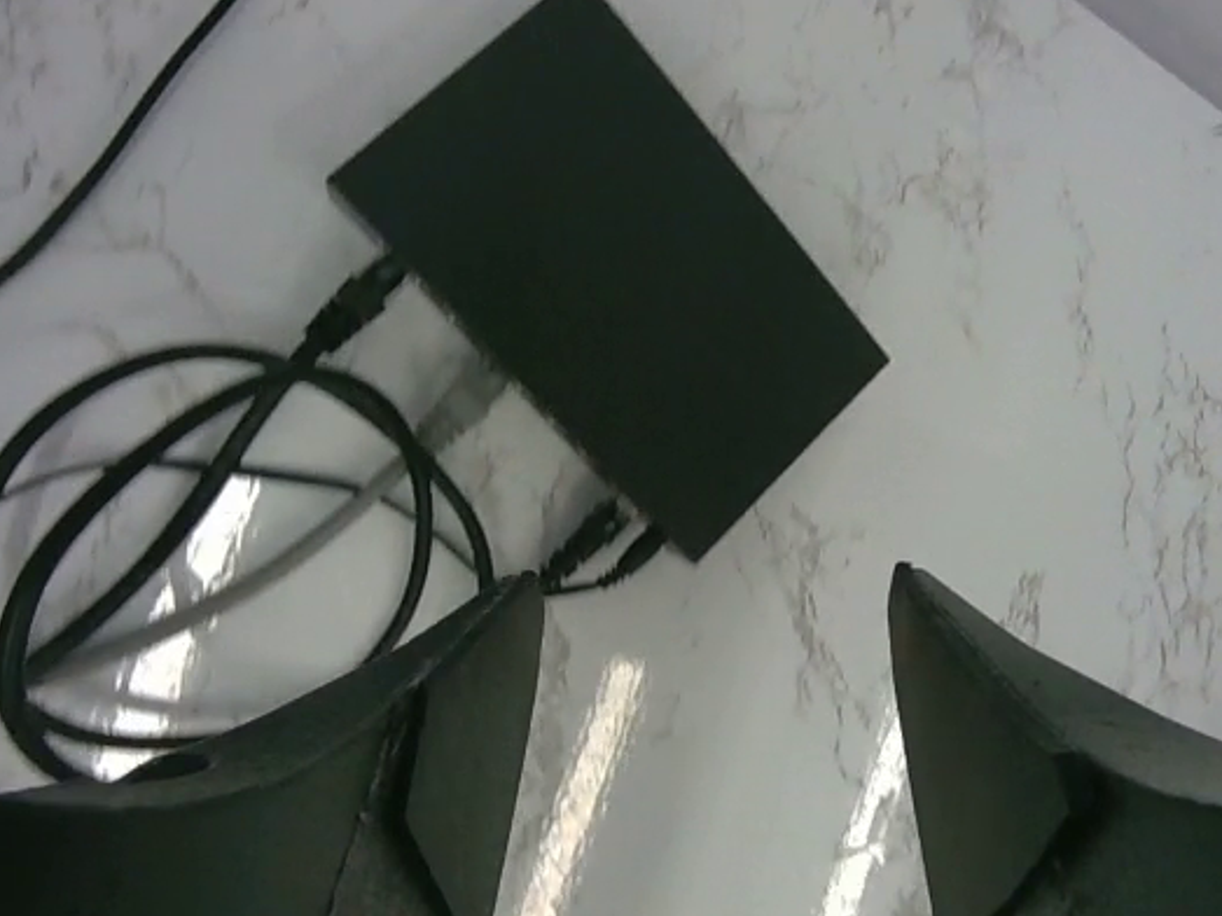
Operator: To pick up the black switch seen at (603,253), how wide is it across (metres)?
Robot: 0.098 metres
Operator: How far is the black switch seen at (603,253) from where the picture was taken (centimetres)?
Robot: 27.9 centimetres
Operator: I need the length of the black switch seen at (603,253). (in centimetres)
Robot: 15.5 centimetres
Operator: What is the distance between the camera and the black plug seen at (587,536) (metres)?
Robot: 0.296 metres
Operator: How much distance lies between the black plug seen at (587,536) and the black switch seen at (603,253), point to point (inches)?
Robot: 3.5 inches
